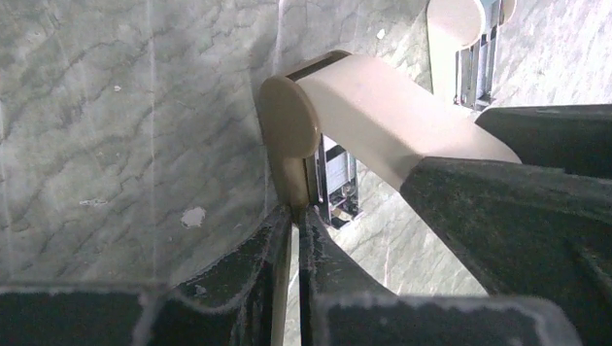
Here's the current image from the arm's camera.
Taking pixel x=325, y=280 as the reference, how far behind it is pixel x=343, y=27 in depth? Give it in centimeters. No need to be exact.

Roughly 7 centimetres.

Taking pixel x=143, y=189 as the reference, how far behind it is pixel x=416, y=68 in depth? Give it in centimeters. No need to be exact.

Roughly 6 centimetres.

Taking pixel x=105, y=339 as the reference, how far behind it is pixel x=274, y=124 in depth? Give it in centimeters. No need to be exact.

Roughly 10 centimetres.

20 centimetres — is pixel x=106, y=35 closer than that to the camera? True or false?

True.

